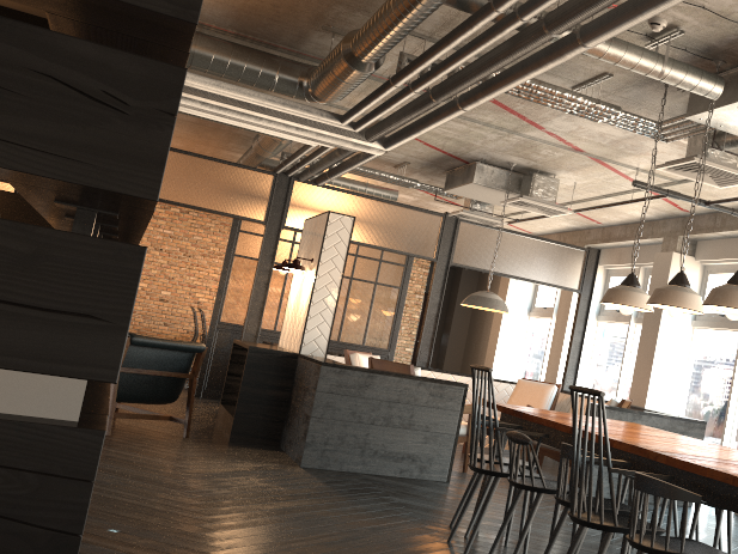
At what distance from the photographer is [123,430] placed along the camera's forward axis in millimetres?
9146

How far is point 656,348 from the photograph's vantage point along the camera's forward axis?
11.3 m

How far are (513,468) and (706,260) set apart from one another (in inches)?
263

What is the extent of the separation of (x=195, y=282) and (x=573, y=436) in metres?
13.1

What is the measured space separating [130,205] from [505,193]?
8704mm

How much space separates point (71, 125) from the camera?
2.34 m

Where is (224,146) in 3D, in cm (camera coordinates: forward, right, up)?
(1394, -168, 162)

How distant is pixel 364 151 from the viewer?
9.54 metres

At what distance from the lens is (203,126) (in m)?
12.7

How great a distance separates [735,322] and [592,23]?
21.8 ft

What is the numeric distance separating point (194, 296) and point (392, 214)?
5.22 metres

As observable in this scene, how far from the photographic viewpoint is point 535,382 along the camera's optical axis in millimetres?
11565

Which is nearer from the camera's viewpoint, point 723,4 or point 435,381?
point 723,4

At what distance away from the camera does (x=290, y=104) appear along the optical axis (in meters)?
8.52

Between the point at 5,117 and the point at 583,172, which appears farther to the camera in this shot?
the point at 583,172

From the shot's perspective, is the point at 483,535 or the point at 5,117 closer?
the point at 5,117

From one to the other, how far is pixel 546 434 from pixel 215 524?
68.3 inches

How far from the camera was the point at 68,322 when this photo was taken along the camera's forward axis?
7.64 feet

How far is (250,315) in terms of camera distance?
40.7ft

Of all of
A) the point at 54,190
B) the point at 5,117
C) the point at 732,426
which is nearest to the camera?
the point at 5,117

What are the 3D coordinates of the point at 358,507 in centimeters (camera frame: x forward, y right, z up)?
(670, -5, -147)

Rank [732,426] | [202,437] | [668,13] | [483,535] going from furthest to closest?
[732,426] → [202,437] → [483,535] → [668,13]

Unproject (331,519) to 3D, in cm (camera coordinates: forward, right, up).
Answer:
(617, -19, -142)
